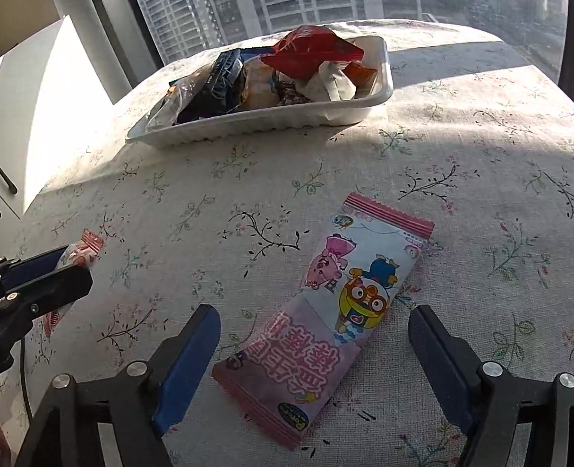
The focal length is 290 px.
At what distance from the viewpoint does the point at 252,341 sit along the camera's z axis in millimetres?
108

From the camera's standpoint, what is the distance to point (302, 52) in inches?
7.22

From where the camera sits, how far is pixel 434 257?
125 mm

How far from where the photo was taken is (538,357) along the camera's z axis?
7.9cm

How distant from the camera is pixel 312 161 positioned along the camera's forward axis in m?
0.190

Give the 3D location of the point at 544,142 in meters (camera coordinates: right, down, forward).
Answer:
(0.192, -0.070, 0.150)

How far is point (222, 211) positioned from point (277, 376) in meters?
0.114

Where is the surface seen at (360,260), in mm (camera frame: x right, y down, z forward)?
(30, 11, 118)

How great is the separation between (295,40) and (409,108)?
0.103m

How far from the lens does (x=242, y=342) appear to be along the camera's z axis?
125 millimetres

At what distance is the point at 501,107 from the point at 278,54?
192 mm

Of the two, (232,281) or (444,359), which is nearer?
(444,359)

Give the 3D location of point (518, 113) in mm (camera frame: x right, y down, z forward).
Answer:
(194, -105, 176)

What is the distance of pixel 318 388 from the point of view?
0.095 metres

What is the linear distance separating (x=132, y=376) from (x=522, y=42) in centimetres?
71.4

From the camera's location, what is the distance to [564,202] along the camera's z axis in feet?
0.383

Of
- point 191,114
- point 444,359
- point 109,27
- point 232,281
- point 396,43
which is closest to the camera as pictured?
point 444,359

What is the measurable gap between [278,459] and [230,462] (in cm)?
2.1

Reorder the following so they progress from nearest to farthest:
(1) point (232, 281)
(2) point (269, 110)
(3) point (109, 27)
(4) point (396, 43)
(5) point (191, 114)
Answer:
(1) point (232, 281)
(2) point (269, 110)
(5) point (191, 114)
(4) point (396, 43)
(3) point (109, 27)

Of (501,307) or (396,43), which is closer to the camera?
(501,307)

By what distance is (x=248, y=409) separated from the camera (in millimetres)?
99

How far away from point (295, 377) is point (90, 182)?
32.1cm
